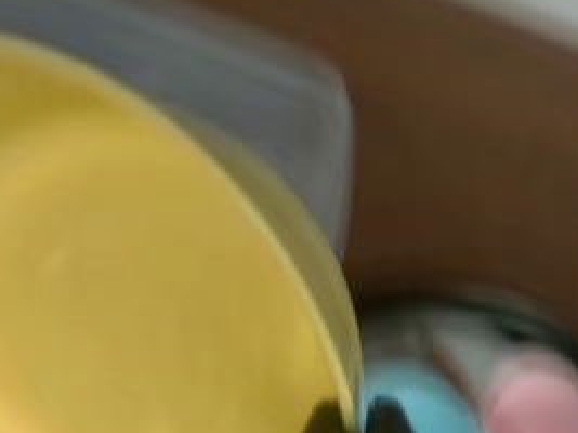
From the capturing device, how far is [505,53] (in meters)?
0.62

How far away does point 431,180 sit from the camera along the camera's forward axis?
1.702 ft

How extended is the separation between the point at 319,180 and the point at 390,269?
0.396 feet

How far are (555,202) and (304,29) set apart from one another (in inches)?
9.65

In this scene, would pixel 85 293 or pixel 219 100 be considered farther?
pixel 219 100

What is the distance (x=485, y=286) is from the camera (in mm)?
488

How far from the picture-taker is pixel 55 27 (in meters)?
0.38

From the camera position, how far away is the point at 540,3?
2.064 ft

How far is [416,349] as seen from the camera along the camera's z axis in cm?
42.9

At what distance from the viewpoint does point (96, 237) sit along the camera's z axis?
0.14 m

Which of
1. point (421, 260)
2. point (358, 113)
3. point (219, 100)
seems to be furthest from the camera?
point (358, 113)

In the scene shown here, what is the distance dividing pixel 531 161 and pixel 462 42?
0.13 m

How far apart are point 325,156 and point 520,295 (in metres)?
0.21

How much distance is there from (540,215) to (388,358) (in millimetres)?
201

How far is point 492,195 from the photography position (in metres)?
0.53

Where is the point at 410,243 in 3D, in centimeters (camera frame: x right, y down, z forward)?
(8.5, 1.9, 48.4)

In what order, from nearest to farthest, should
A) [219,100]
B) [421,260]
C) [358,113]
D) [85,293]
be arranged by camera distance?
[85,293], [219,100], [421,260], [358,113]

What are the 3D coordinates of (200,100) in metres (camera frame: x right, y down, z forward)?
(-0.049, -0.066, 0.404)

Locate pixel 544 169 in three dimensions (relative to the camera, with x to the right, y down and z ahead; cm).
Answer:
(21.3, -3.9, 56.6)

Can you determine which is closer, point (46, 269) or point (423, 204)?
point (46, 269)

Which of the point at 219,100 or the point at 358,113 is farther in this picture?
the point at 358,113

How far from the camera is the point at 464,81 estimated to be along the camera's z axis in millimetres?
585

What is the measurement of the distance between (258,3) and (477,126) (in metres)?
0.20
